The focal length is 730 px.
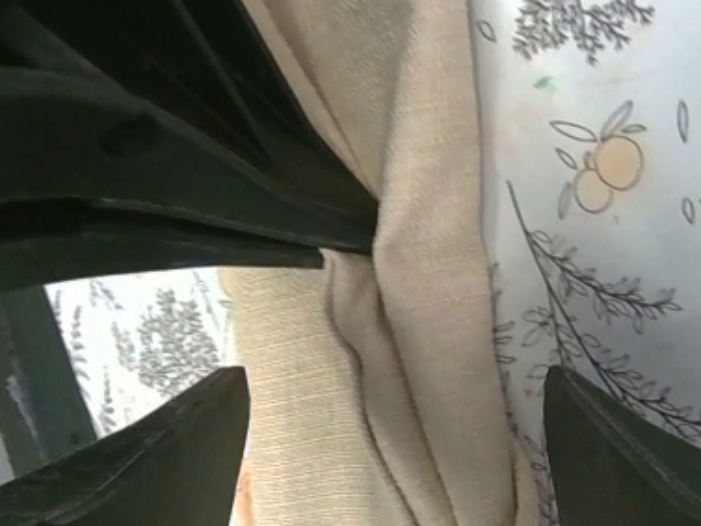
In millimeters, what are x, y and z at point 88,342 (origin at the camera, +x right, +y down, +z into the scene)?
(-113, 35, 322)

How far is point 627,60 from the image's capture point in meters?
0.13

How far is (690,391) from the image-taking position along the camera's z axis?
130 mm

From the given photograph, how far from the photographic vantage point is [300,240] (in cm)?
15.1

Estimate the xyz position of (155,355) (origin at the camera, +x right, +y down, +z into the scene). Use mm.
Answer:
(-73, 35, 279)

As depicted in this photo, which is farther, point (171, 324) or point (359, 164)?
point (171, 324)

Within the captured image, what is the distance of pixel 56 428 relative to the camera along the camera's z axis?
36.4 cm

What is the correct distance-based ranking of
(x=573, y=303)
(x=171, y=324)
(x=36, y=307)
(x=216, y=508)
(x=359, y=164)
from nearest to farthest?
1. (x=216, y=508)
2. (x=573, y=303)
3. (x=359, y=164)
4. (x=171, y=324)
5. (x=36, y=307)

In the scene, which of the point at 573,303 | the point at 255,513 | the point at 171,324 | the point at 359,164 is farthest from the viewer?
the point at 171,324

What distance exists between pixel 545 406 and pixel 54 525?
0.10 m

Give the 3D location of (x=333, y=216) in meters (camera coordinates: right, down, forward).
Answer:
(-0.003, -0.009, 0.150)

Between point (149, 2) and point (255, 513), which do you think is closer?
point (149, 2)

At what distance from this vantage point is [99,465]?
9.4 cm

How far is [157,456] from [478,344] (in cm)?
8.1

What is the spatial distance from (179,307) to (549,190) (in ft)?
0.51

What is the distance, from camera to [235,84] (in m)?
0.15

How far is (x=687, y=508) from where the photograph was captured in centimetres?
7.5

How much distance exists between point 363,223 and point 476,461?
0.187 ft

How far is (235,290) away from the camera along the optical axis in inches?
7.75

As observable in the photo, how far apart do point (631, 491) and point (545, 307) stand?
6.4 cm

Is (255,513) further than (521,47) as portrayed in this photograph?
Yes

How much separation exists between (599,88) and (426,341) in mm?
62

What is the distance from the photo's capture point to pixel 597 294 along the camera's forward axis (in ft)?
0.47
